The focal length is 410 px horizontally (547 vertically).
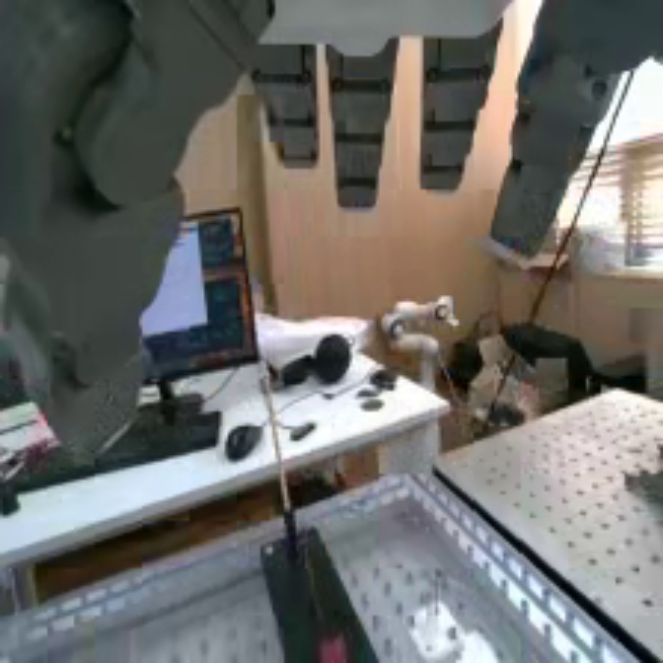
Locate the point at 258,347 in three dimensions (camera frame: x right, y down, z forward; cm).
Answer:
(-22.1, 3.8, 117.0)

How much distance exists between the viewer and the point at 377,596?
385 mm

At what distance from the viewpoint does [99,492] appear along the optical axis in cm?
78.0

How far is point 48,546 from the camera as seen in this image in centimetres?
66.8

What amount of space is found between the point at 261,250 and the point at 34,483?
1.98 m

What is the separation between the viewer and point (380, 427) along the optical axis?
876mm

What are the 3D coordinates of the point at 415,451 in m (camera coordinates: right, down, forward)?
(0.183, 0.209, 0.929)

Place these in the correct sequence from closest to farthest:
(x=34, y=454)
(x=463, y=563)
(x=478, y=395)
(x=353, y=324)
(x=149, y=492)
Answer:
(x=463, y=563) < (x=149, y=492) < (x=34, y=454) < (x=353, y=324) < (x=478, y=395)

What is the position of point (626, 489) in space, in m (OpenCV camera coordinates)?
(0.343, 0.143, 0.475)

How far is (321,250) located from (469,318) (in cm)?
134.8

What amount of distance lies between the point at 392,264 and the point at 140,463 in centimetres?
227.7

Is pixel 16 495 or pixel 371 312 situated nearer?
pixel 16 495

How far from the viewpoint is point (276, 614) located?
377 mm

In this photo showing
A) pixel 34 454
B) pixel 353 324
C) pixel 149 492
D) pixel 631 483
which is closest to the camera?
pixel 631 483

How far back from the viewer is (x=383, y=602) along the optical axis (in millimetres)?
377

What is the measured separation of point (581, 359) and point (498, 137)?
60.65 inches

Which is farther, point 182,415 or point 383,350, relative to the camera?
point 383,350

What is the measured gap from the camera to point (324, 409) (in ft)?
3.27

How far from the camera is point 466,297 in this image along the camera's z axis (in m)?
3.23

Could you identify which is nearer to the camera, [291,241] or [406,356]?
[291,241]

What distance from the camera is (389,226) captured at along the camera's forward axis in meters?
2.88

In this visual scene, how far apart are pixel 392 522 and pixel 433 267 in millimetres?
2730

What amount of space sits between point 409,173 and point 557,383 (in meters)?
1.44
